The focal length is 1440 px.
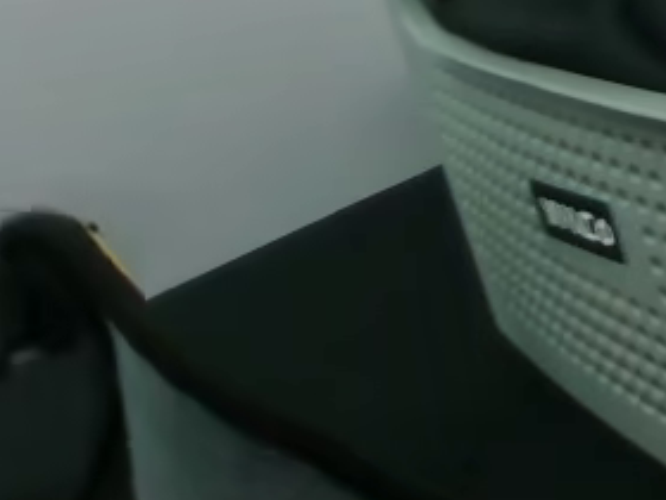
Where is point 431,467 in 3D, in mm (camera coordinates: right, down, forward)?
(38, 84, 554)

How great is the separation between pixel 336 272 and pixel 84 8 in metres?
0.19

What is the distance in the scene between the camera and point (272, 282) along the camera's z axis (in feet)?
2.48

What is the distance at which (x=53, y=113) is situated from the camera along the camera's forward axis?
75.0 centimetres

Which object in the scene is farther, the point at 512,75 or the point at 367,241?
the point at 367,241

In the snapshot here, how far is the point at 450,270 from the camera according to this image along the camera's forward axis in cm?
70.3

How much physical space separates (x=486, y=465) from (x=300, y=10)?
0.33 metres

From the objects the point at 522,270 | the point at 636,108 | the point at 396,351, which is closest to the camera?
the point at 636,108

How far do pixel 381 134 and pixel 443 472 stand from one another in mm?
310

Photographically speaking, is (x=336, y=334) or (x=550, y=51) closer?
(x=550, y=51)

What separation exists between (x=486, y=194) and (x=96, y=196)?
296mm

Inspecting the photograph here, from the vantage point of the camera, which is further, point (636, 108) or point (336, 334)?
point (336, 334)

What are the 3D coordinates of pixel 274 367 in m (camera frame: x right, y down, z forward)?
(-0.027, 0.055, 0.669)

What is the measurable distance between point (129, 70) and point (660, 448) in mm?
379

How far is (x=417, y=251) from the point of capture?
2.413 feet

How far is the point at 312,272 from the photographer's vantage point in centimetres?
75.2

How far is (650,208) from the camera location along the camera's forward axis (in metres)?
0.42

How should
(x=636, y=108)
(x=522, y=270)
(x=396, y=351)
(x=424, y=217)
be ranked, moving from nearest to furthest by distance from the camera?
(x=636, y=108) < (x=522, y=270) < (x=396, y=351) < (x=424, y=217)

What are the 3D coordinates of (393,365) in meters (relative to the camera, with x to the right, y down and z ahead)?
(0.027, 0.051, 0.634)

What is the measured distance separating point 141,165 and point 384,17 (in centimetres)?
15.8

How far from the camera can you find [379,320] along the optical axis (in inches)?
26.62

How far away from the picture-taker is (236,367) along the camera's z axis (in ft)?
2.23

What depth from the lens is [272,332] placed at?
0.70 metres
